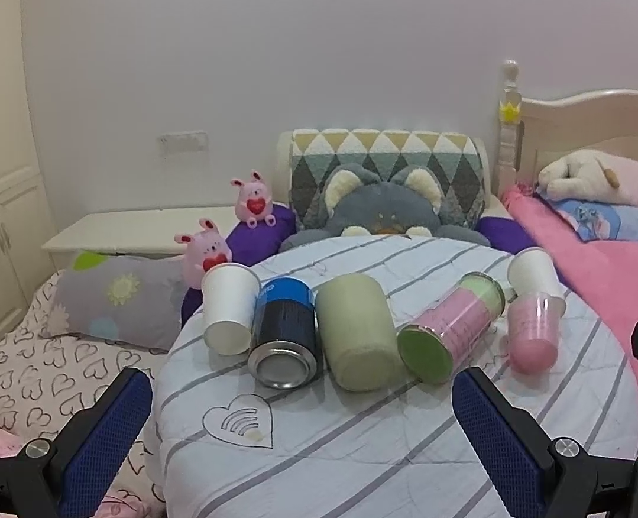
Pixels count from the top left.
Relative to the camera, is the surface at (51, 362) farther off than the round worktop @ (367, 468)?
yep
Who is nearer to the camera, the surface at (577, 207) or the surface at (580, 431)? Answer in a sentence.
Between the surface at (580, 431) and the surface at (577, 207), the nearer to the camera turns out to be the surface at (580, 431).
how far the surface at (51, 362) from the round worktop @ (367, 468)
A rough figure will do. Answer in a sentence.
The direct distance between the surface at (51, 362) and the round worktop @ (367, 468) works out to 44 in.
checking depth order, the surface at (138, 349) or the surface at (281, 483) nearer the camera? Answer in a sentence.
Of the surface at (138, 349) and the surface at (281, 483), nearest the camera position is the surface at (281, 483).
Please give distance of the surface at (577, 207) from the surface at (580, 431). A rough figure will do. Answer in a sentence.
Measured in 3D, the distance from the surface at (577, 207) to the surface at (580, 431) is 40 in.
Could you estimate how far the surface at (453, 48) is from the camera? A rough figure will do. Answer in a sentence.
The surface at (453, 48) has a depth from the camera of 42 in.
